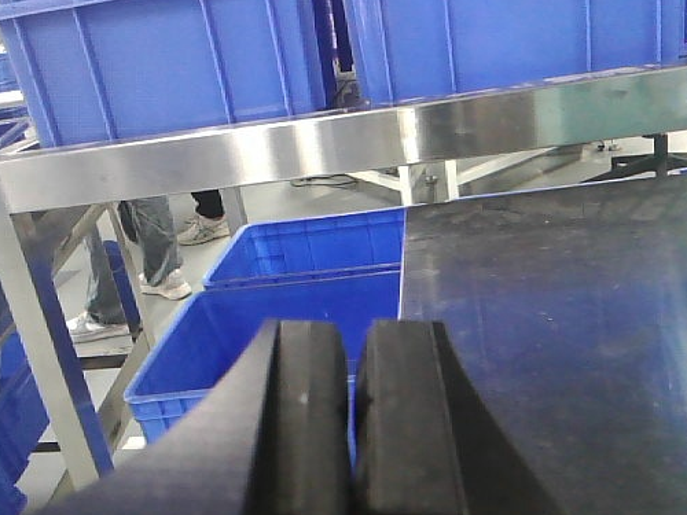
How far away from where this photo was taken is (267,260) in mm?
1488

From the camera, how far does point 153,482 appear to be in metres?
0.072

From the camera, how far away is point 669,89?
2.001 ft

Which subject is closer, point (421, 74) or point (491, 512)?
point (491, 512)

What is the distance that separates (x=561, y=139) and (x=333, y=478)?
0.604 m

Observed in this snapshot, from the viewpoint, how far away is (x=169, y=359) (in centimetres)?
100.0

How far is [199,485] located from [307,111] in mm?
652

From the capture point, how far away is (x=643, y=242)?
0.533 meters

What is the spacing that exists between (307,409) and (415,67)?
64.4 centimetres

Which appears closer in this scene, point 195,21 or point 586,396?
point 586,396

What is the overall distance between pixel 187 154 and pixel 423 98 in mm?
247

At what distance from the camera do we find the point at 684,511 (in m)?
0.294

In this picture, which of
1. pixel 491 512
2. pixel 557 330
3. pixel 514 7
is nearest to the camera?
pixel 491 512

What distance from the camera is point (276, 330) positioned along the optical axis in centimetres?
11.5

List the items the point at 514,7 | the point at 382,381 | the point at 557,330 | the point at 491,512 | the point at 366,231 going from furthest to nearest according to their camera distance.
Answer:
the point at 366,231 → the point at 514,7 → the point at 557,330 → the point at 382,381 → the point at 491,512

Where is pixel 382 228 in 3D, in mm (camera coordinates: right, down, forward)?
(84, -63, 1455)

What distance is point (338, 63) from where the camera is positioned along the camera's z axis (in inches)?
35.15

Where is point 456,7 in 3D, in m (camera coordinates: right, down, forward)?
(0.114, -0.251, 0.672)

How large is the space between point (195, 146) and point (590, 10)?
1.344 feet

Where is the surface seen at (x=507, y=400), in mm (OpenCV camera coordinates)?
(89, 77, 379)

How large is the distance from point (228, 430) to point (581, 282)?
1.461ft

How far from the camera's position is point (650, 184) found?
0.648 m

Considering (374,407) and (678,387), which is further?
(678,387)
